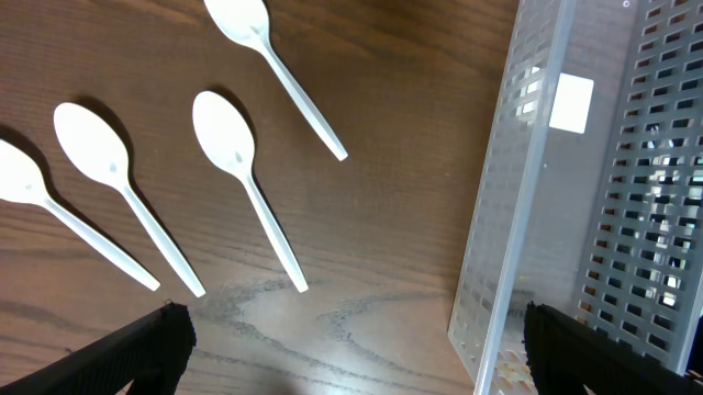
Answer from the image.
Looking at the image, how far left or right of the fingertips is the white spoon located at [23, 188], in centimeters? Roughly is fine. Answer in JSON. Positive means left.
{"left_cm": 24}
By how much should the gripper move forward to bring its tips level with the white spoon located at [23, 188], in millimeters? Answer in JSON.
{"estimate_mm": 161}
